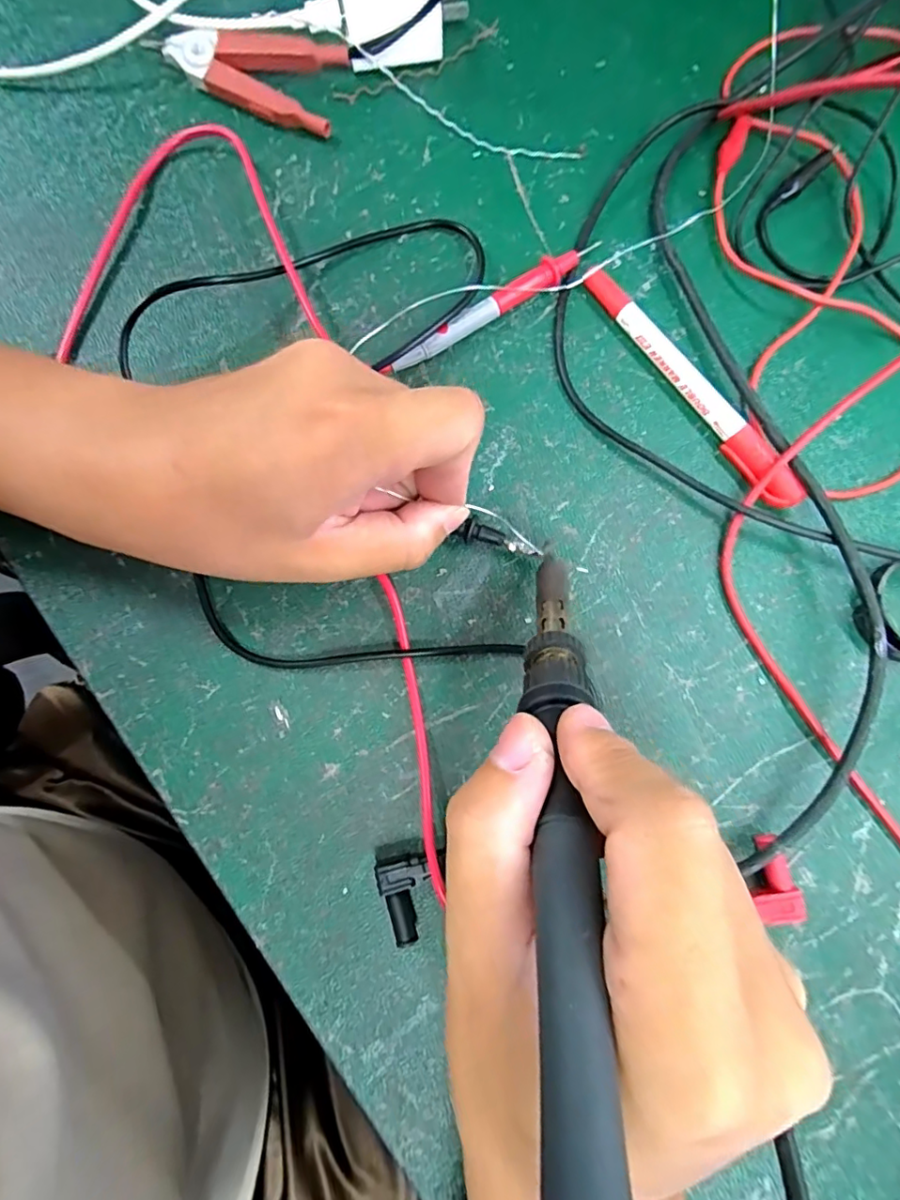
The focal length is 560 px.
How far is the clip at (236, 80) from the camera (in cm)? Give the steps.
Edges: (161, 45), (329, 136)
Actual size parallel to the image plane ≈ 9.3 cm
Apparent size = √((329 − 161)² + (136 − 45)²) = 191 px
Distance = focal length × actual size / apparent size = 560 × 9.3 / 191 = 27.3 cm
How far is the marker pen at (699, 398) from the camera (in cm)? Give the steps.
Edges: (592, 272), (796, 506)
Actual size parallel to the image plane ≈ 13.7 cm
Apparent size = √((796 − 592)² + (506 − 272)²) = 310 px
Distance = focal length × actual size / apparent size = 560 × 13.7 / 310 = 24.7 cm
